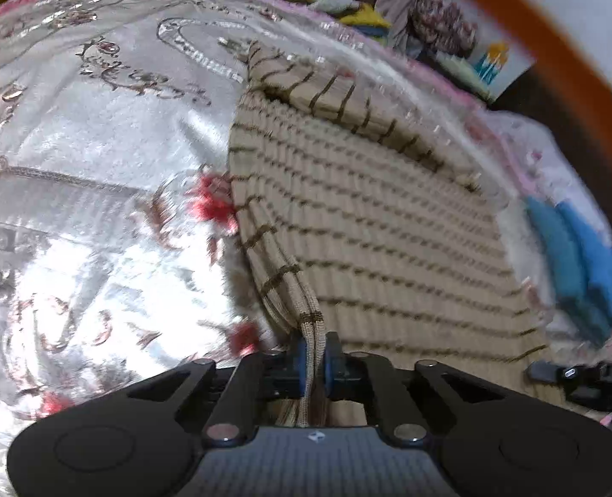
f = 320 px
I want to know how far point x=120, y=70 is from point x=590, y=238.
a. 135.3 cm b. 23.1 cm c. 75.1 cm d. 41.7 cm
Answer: c. 75.1 cm
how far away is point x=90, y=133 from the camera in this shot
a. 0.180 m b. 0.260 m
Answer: a. 0.180 m
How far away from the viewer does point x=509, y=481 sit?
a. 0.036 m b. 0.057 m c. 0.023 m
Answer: a. 0.036 m
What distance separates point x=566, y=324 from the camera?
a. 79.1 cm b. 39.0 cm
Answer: b. 39.0 cm
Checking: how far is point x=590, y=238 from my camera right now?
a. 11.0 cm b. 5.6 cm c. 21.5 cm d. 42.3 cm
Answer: d. 42.3 cm
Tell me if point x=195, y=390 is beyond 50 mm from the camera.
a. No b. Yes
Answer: b. Yes
